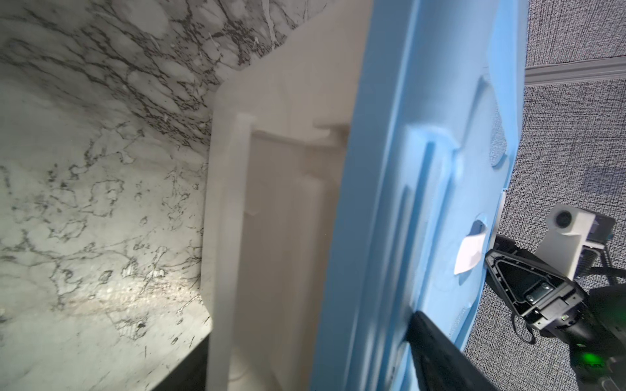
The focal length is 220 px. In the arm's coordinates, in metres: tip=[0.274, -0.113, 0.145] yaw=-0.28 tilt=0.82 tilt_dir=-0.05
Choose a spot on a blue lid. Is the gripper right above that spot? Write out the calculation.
Blue lid: at (433, 143)
Going straight down, the gripper lands at: (320, 327)
Gap right in the picture ≈ 0.013 m
Gap up in the picture ≈ 0.073 m
Picture right, in the arm's axes = (cos(yaw), sin(yaw)) = (cos(-0.28), sin(-0.28)) = (0.961, -0.276)
Picture up, in the arm's axes = (-sin(yaw), cos(yaw)) = (0.276, 0.961)
Move = gap right × picture right + gap up × picture up = 0.013 × (0.961, -0.276) + 0.073 × (0.276, 0.961) = (0.033, 0.067) m
Target = tip + move = (0.274, -0.113) + (0.033, 0.067) = (0.307, -0.046) m
Distance to move = √(0.033² + 0.067²) = 0.075 m
Lined up (within 0.02 m)? 0.075 ≥ 0.02, so no
